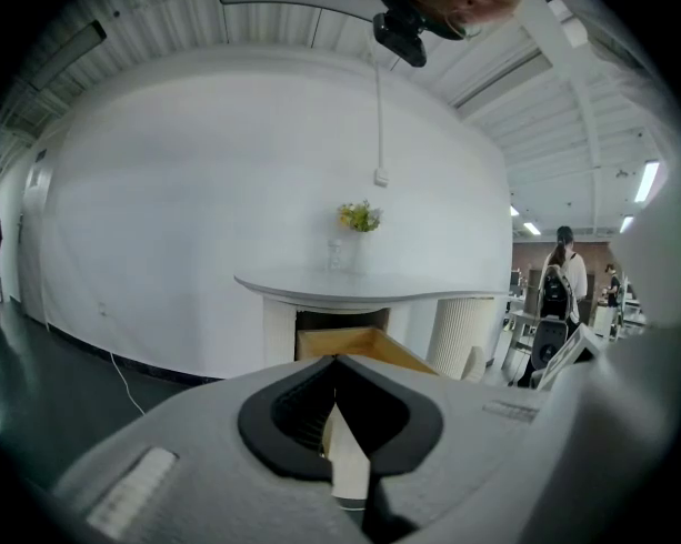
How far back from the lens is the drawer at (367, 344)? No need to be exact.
Around 43 cm.
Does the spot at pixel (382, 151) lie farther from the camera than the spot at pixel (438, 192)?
No.
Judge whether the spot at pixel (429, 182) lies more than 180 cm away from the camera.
No.
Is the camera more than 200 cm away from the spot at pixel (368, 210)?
No.
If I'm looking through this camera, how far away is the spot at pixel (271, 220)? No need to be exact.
Estimated at 80 cm.
